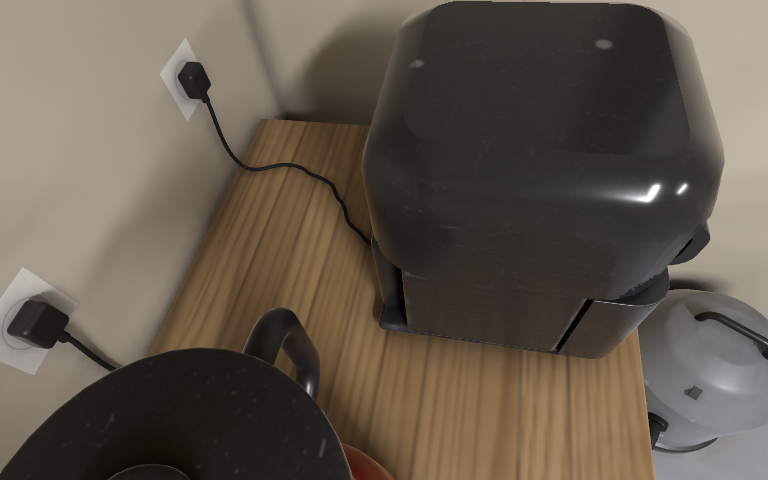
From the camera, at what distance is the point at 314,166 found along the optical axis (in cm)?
75.7

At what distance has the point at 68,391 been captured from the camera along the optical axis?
0.484 meters

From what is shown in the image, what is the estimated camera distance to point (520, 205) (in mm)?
327

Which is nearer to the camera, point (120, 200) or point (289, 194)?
point (120, 200)

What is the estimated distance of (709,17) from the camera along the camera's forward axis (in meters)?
0.634

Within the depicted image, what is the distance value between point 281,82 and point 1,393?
66.1 cm

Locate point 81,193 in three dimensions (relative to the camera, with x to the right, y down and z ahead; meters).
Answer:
(-0.317, -0.049, 0.473)

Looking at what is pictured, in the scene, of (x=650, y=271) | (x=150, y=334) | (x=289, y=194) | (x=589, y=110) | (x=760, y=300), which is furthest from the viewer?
(x=760, y=300)

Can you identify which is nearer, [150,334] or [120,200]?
[120,200]

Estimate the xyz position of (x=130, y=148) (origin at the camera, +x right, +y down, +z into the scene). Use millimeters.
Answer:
(-299, -108, 533)

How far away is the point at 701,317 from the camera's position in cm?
99.5

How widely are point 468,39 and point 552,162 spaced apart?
0.154 m

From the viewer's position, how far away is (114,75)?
0.498 meters

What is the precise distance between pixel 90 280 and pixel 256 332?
0.367 m

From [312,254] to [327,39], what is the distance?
1.263 feet

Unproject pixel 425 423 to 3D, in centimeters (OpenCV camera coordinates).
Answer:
(4.8, 21.1, 51.9)

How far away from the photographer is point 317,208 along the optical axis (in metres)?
0.707

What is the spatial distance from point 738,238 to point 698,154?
2.936ft

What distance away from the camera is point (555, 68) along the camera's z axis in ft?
1.208

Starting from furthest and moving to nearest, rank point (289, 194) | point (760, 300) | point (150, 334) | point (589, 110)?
1. point (760, 300)
2. point (289, 194)
3. point (150, 334)
4. point (589, 110)

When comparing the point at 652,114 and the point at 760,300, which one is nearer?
the point at 652,114

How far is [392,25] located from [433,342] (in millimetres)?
507

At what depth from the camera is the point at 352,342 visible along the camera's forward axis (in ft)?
1.905
